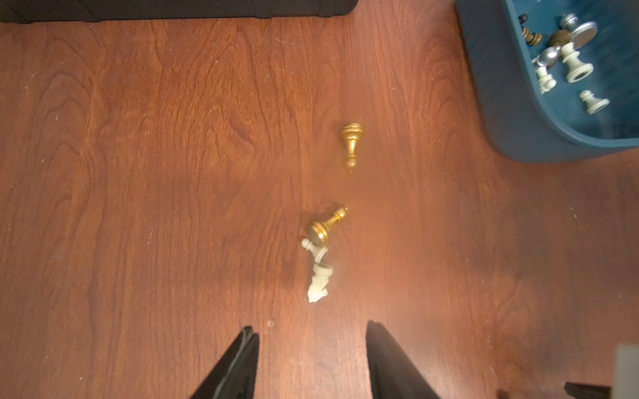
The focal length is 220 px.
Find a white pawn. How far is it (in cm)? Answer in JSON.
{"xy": [318, 251], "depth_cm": 20.2}
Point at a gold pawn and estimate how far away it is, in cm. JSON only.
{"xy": [318, 229], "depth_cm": 19.5}
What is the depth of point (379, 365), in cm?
7.6
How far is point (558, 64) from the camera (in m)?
0.262
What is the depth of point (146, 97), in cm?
23.6
